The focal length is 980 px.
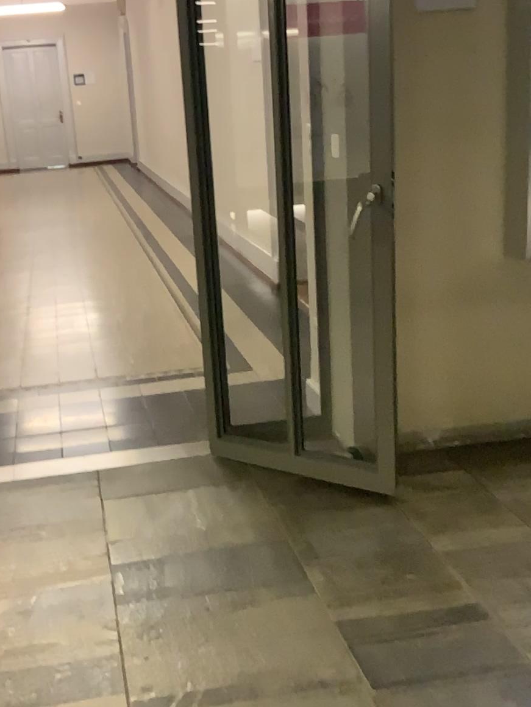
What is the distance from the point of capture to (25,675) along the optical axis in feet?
8.21

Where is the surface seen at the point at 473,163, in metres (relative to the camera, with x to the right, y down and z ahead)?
(0.75, -0.69, 3.61)

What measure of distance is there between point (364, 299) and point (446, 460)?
728 millimetres

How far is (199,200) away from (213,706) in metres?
1.87

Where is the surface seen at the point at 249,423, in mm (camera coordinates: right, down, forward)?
(-65, 293, 4076)

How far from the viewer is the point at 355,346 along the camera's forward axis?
367cm

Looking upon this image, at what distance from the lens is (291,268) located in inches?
136

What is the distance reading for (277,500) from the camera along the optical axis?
3.50 metres

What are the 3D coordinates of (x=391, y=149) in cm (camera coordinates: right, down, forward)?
(45, -72, 353)

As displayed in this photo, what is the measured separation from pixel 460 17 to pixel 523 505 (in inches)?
67.1

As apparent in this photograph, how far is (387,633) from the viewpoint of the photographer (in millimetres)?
2640

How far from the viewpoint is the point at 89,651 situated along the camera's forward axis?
2602mm

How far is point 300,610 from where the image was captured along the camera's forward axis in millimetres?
2769

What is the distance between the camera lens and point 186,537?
3.24 meters

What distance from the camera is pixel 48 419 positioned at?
4.47 m
